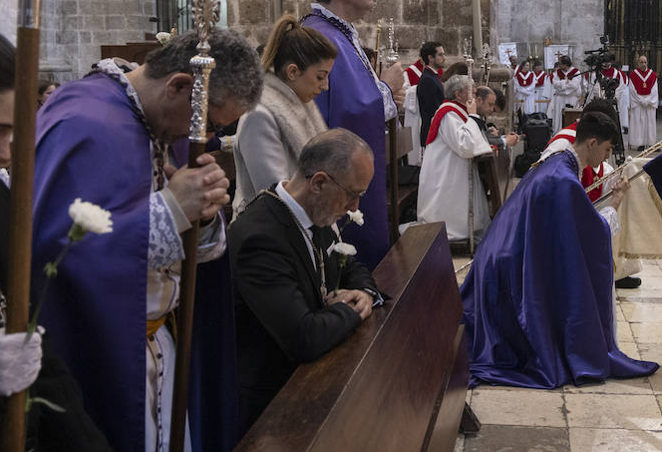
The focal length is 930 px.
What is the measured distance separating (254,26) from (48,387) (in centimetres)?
662

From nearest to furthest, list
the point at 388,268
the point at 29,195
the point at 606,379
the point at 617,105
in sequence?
the point at 29,195 < the point at 388,268 < the point at 606,379 < the point at 617,105

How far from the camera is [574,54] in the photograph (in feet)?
57.4

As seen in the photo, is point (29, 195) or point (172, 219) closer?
point (29, 195)

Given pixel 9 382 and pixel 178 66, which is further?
pixel 178 66

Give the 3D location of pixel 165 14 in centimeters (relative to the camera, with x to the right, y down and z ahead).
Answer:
(-343, -445, 1978)

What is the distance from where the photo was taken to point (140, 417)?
2120 mm

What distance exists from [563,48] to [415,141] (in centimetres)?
981

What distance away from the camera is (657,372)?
15.0 ft

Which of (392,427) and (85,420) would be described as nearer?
(85,420)

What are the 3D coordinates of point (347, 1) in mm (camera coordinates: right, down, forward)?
(70, -977, 4000)

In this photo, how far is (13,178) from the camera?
1262mm

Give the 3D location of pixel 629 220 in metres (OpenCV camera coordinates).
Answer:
(1.65, -0.03, 5.01)

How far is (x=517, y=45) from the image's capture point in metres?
17.6

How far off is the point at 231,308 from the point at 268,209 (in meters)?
0.30

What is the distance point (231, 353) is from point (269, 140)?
1130 mm

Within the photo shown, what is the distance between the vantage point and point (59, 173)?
2.04 m

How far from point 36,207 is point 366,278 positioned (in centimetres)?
111

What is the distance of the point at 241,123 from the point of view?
11.5 feet

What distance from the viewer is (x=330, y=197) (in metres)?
2.61

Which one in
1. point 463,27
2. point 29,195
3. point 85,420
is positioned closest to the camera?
point 29,195

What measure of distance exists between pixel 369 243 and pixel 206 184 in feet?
6.24

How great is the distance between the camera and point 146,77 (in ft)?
7.26
